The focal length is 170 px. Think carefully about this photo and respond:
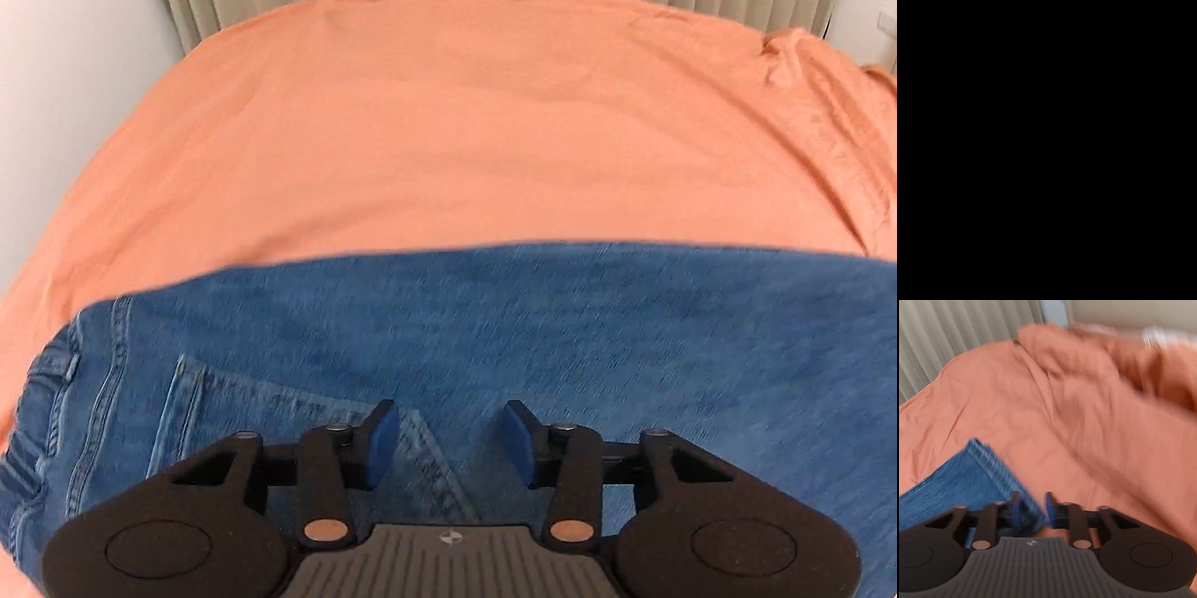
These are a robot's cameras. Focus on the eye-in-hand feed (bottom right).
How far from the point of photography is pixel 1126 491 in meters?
0.152

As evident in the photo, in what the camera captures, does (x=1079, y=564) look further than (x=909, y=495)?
No

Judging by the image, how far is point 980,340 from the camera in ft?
3.437

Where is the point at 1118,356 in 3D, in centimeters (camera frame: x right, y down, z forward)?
(13.1, -16.8, 26.0)

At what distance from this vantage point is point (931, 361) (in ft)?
2.819

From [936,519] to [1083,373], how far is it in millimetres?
276

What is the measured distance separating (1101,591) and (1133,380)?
26.6 centimetres

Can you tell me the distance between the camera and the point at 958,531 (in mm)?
62

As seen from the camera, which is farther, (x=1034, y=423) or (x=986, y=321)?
(x=986, y=321)

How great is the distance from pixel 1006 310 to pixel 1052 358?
120.1 cm

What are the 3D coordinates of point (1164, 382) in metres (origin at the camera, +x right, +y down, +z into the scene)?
(0.137, -0.078, 0.154)

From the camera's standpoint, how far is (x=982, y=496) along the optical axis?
0.597 ft

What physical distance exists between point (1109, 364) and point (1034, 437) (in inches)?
6.91

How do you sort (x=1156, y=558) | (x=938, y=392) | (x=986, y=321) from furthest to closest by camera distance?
1. (x=986, y=321)
2. (x=938, y=392)
3. (x=1156, y=558)

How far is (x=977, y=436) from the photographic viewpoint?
27.3 cm

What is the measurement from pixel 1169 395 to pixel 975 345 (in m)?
1.325

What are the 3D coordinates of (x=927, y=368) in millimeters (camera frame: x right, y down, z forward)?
(-814, -569, 866)

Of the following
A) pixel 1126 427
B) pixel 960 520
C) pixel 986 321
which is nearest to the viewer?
pixel 960 520

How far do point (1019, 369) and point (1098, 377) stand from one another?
22.1cm

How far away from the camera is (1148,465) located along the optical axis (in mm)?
139

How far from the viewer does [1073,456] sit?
0.208 metres

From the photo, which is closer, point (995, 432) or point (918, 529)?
point (918, 529)

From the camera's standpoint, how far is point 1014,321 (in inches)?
43.85
